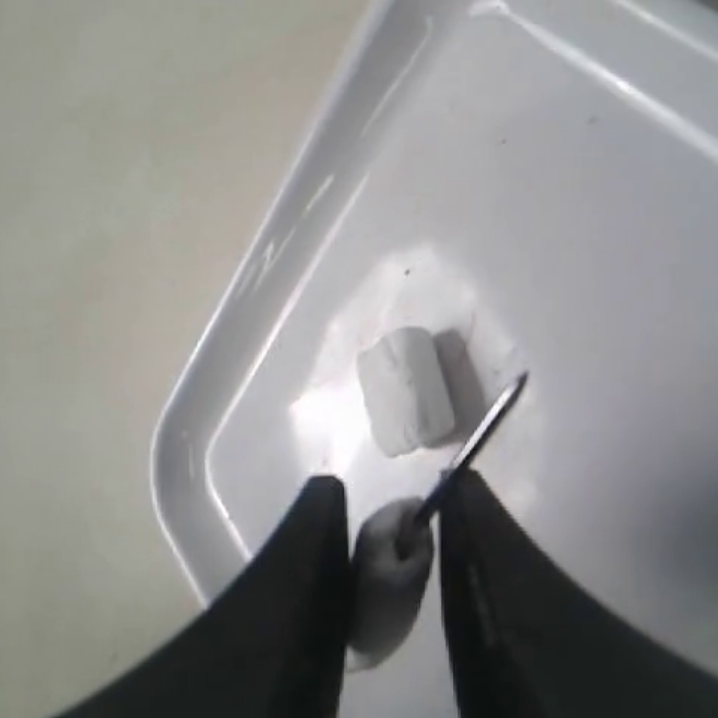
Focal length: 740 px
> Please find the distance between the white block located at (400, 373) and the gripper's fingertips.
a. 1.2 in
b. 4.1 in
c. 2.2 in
c
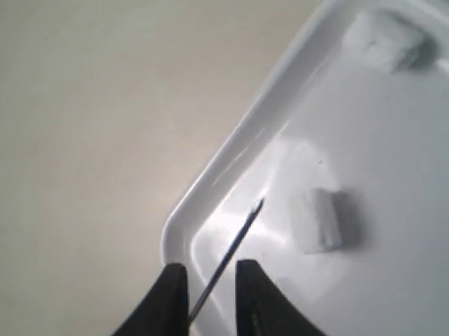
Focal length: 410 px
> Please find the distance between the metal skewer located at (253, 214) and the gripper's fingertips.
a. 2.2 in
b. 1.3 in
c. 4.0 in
c
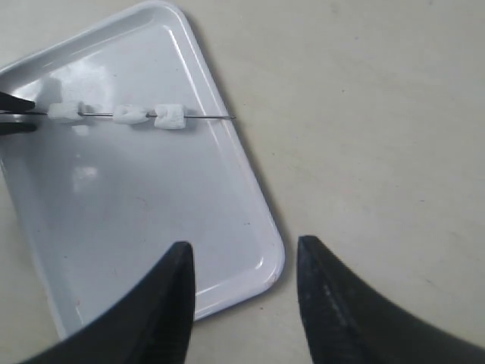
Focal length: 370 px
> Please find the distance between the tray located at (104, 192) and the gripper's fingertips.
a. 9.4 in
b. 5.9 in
a
